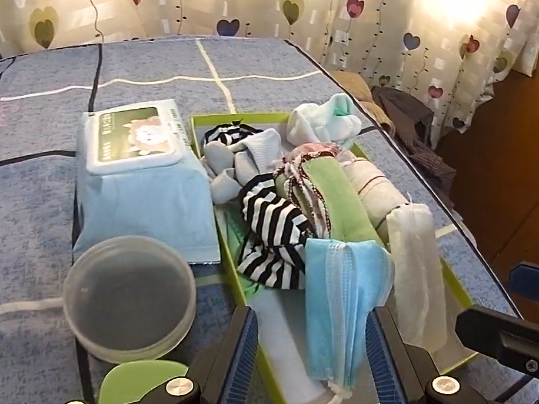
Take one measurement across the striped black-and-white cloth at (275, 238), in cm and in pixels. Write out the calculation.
Real size ≈ 6.6 cm
Edges: (273, 287), (277, 192)
Size in pixels = √((277 − 273)² + (287 − 192)²) = 95 px
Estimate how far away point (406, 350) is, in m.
0.093
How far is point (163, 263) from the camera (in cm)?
17.7
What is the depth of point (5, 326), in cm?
16.9
